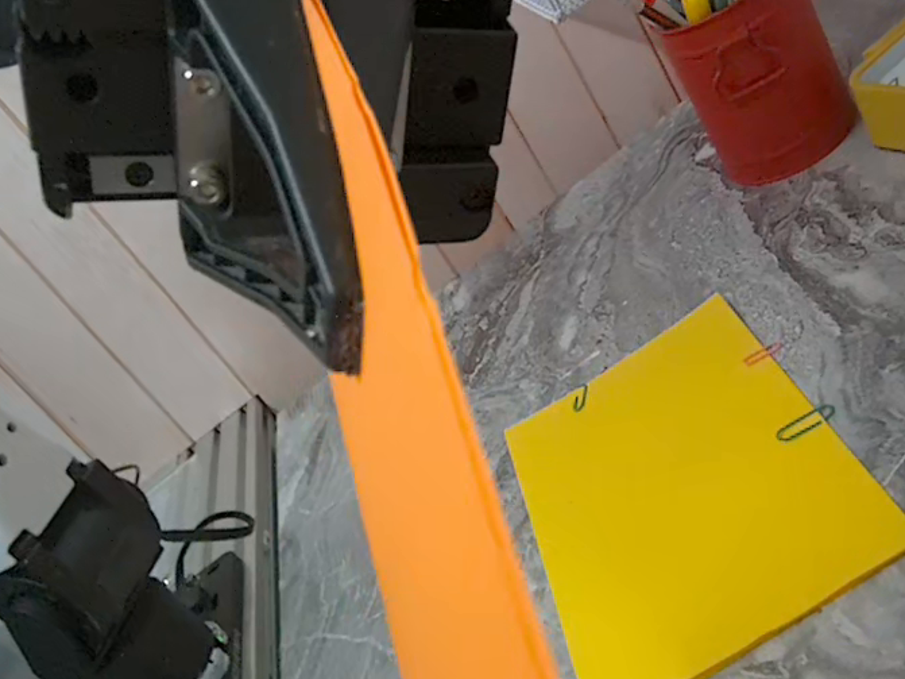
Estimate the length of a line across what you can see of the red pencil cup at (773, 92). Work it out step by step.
Real size ≈ 11.1 cm
Edges: (728, 4), (811, 165)
Size in the image = √((811 − 728)² + (165 − 4)²) = 181 px
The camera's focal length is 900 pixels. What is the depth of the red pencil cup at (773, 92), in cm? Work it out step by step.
Distance from the camera = focal length × real size / size in the image = 900 × 11.1 / 181 = 55.2 cm
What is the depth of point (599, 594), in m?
0.424
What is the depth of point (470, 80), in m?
0.195
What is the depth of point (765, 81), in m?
0.557
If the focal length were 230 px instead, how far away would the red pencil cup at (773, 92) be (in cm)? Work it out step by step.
Distance from the camera = focal length × real size / size in the image = 230 × 11.1 / 181 = 14.1 cm
